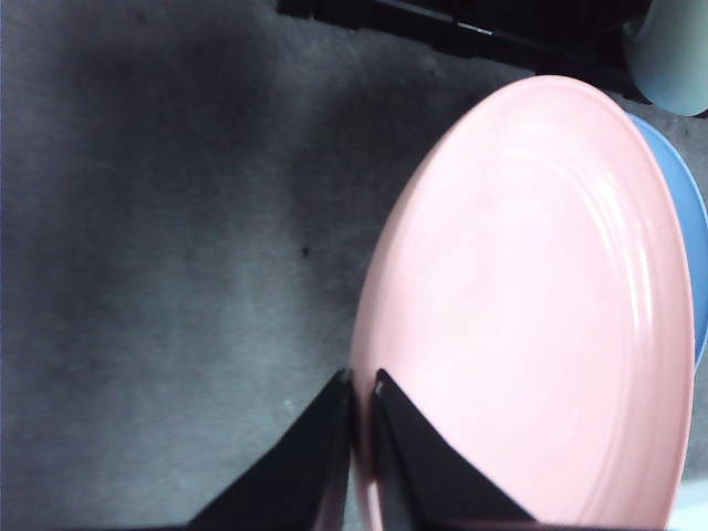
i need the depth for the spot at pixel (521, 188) 19.6 cm
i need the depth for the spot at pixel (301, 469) 8.0 cm
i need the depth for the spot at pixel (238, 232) 23.0 cm
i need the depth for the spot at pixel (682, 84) 23.4 cm
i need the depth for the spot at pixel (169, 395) 21.7 cm
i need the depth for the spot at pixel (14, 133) 19.4 cm
